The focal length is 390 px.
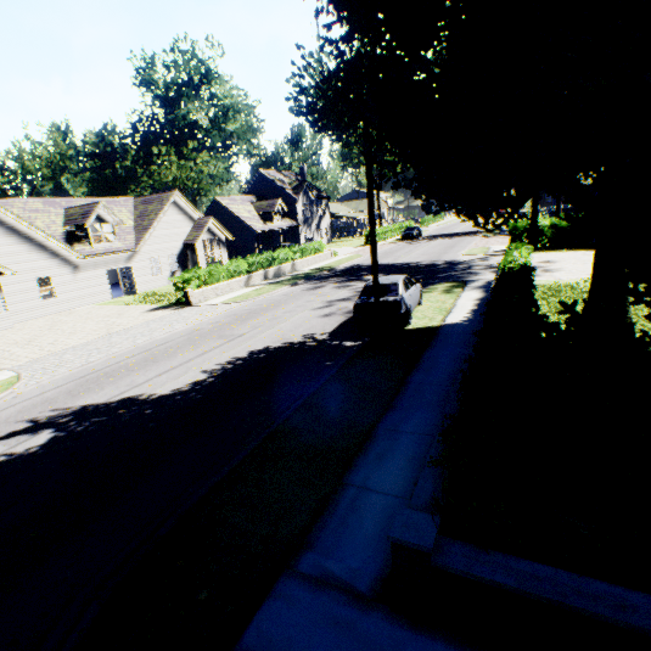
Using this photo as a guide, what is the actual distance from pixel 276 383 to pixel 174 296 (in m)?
19.0

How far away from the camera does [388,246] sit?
1813 inches

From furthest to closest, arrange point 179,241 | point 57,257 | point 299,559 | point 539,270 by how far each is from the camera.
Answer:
point 179,241
point 57,257
point 539,270
point 299,559

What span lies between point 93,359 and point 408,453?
40.9 ft

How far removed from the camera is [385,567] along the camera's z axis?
4.69 metres

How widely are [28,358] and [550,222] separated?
3340 centimetres

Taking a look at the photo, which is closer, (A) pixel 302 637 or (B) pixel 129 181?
(A) pixel 302 637

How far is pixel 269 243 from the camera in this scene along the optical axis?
50341 mm

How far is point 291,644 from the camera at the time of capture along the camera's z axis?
3890 mm

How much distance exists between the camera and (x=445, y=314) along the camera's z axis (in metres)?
15.2

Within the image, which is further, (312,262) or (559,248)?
(312,262)

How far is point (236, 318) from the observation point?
18314 mm

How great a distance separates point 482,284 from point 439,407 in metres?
13.4

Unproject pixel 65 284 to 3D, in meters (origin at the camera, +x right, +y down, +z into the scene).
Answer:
(-17.56, -2.80, 25.22)

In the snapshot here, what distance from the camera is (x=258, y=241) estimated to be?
49.3 m

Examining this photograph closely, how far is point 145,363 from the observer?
13105 mm

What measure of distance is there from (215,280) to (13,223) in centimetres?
1238

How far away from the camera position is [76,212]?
27680 millimetres

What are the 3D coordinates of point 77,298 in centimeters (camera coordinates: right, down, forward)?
(-1722, -186, 2598)

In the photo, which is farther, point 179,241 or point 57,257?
point 179,241

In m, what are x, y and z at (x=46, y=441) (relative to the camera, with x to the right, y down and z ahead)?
(-6.33, 2.63, 8.45)

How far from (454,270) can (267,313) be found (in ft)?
42.1

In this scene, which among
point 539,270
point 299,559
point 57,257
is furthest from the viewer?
point 57,257
